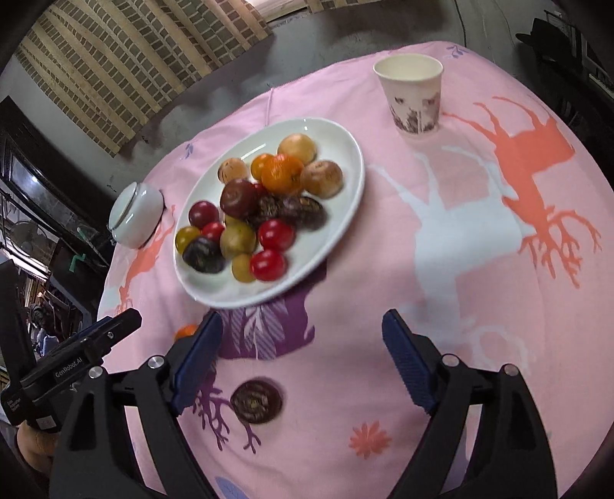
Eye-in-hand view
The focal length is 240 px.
Point to a white plate.
(209,280)
quick q: the spot at (232,199) farther from cam than the pale lidded bowl? Reply YES or NO.
NO
Tell me: the spot at (378,96) or the paper cup, which is nearer the camera?
That would be the paper cup.
Check whether the camera can see a dark brown fruit. Reply YES or NO.
YES
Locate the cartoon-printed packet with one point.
I don't see a cartoon-printed packet.
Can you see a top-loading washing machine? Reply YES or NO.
NO
